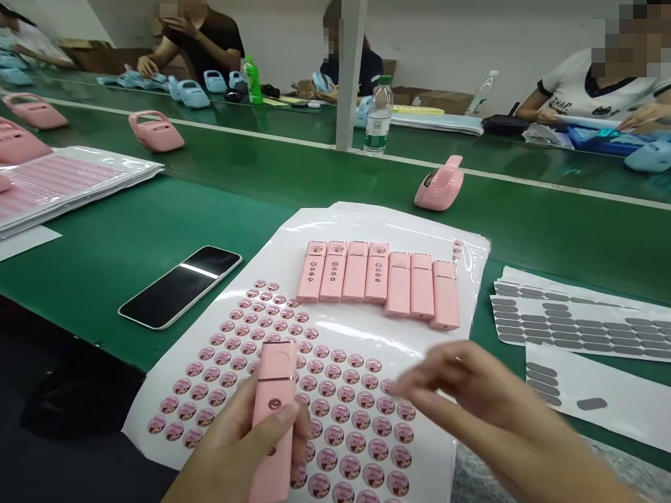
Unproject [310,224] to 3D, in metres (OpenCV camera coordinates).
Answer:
(-0.042, -0.062, 0.395)

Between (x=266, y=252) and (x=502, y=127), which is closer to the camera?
(x=266, y=252)

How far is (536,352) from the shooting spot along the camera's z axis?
0.891 ft

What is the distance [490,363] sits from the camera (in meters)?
0.135

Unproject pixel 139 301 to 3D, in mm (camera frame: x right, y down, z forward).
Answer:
(-264, 89, 306)

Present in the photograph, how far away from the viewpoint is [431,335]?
0.270 m

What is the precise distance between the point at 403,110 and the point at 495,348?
1182 millimetres

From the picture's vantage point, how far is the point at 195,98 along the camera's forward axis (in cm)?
98.0

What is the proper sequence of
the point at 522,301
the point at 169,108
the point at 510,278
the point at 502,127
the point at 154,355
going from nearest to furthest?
1. the point at 154,355
2. the point at 522,301
3. the point at 510,278
4. the point at 502,127
5. the point at 169,108

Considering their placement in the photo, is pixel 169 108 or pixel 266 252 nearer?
pixel 266 252

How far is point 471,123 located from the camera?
36.41 inches

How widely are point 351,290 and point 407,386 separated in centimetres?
15.3

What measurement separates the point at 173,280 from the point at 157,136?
24.03 inches

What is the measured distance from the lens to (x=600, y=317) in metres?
0.298

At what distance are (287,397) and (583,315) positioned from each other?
0.397m

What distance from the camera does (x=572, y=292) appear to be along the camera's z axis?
328 millimetres

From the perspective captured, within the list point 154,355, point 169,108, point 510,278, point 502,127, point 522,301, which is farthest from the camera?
point 169,108

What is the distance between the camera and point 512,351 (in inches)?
10.69

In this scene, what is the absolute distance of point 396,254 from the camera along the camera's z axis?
334 mm

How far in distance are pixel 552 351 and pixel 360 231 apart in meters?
0.324

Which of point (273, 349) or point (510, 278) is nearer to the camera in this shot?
point (273, 349)

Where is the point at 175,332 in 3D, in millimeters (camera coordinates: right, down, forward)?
(-199, 133, 281)

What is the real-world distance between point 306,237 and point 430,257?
0.637 feet
